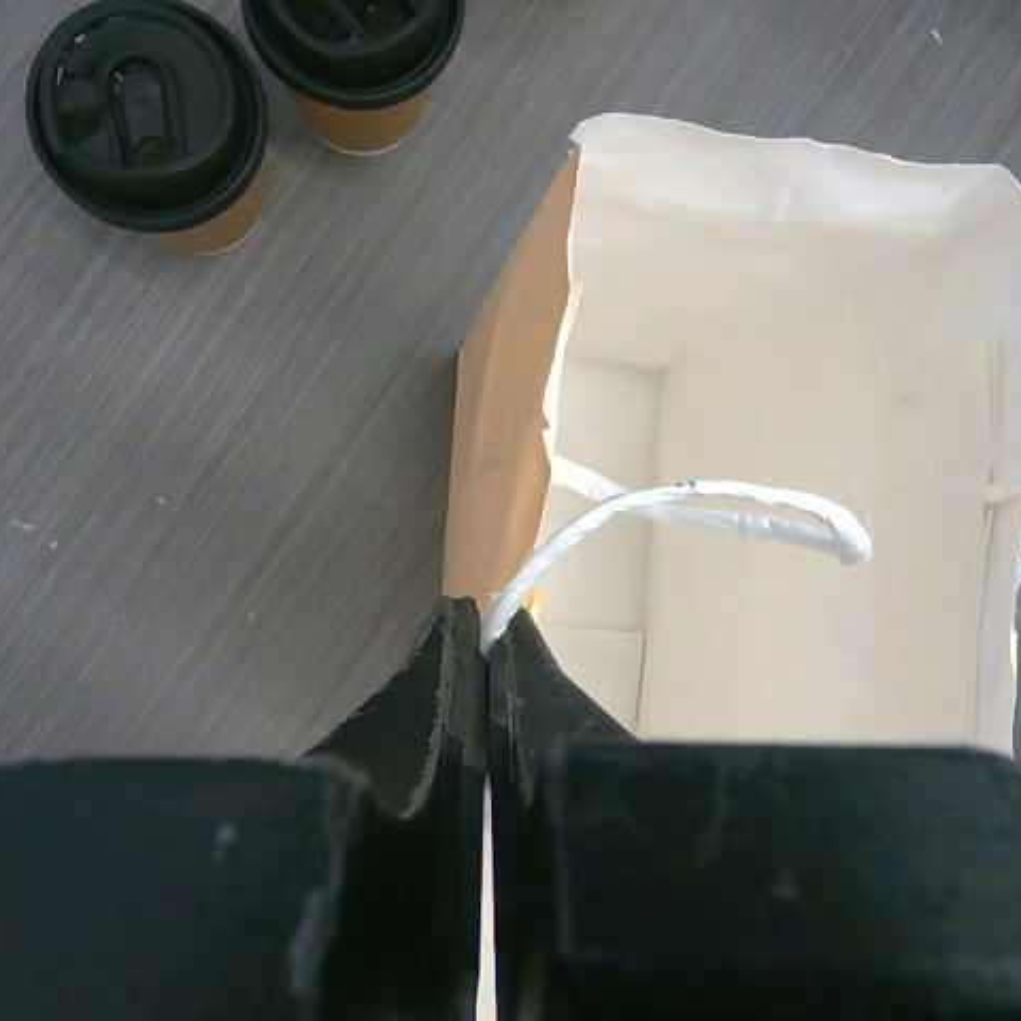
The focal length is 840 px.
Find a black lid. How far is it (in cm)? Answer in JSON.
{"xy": [147, 111], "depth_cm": 31.2}
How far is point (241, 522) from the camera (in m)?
0.421
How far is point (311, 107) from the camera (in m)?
0.361
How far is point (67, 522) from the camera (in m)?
0.410
